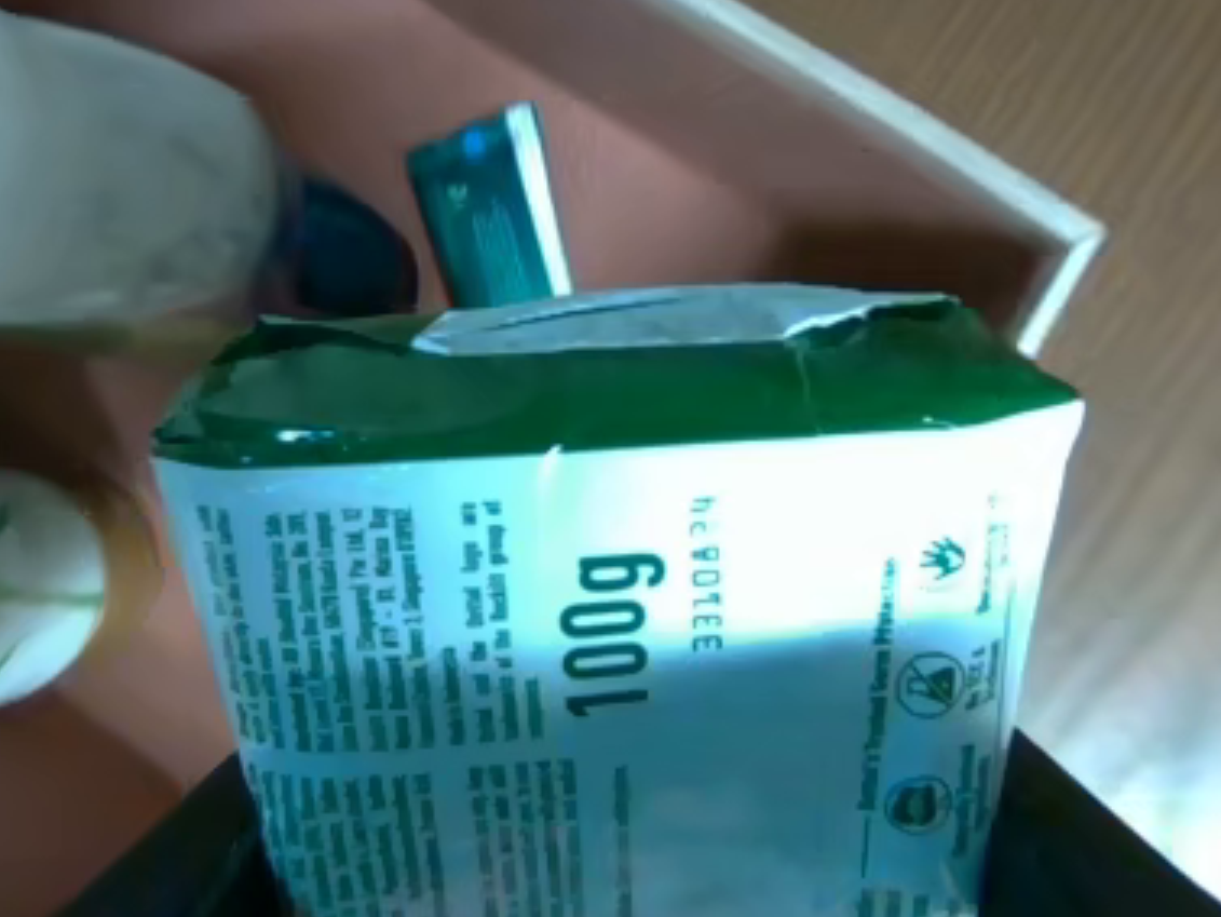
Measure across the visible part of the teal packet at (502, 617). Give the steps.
Physical size: about 4.8 cm
Endpoints: (201, 616), (1030, 621)
Size in the image = sqrt((1030 - 201)^2 + (621 - 616)^2) = 829 px
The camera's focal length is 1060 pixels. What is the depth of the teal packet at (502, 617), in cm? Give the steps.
Depth = focal length * physical size / size in the image = 1060 * 4.8 / 829 = 6.1 cm
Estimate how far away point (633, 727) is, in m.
0.06
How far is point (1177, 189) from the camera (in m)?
0.24
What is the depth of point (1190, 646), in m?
0.23
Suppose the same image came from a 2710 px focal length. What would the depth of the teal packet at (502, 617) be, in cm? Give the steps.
Depth = focal length * physical size / size in the image = 2710 * 4.8 / 829 = 15.7 cm
